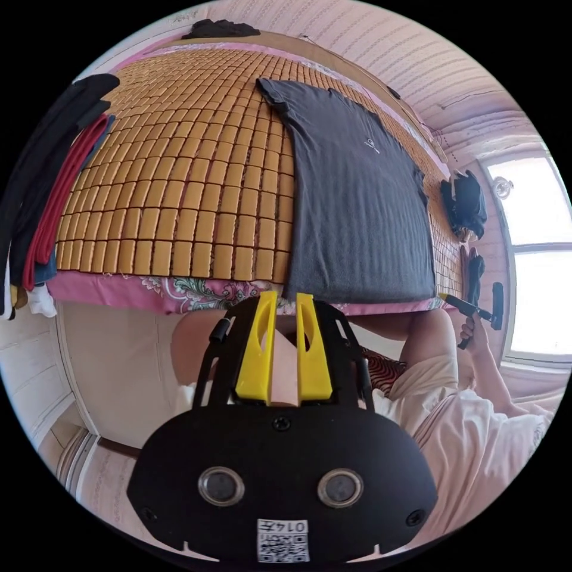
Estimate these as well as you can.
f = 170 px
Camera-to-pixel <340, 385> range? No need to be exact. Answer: It's roughly 6 cm from the lens.
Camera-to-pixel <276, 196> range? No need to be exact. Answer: It's roughly 22 cm from the lens.
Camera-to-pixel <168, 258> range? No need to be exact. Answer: It's roughly 17 cm from the lens.
